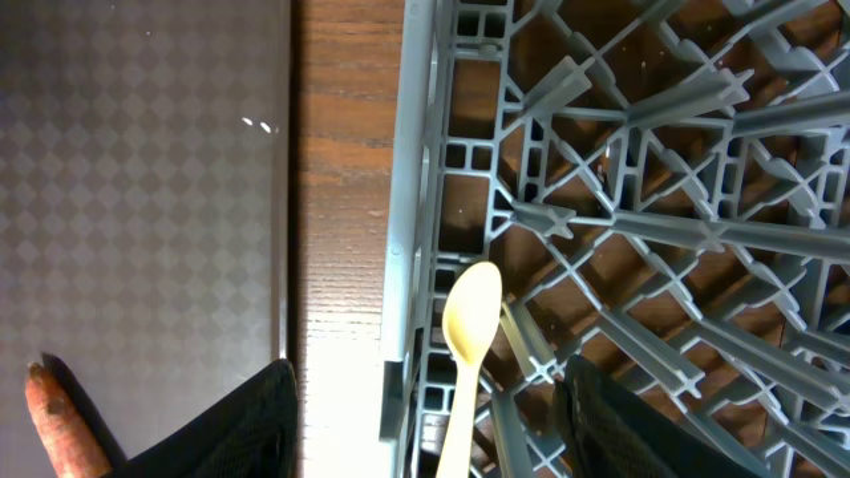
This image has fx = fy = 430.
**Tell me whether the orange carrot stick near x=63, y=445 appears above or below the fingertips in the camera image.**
below

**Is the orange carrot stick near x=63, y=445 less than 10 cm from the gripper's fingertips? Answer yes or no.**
no

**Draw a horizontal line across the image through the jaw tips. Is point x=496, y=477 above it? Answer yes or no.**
no

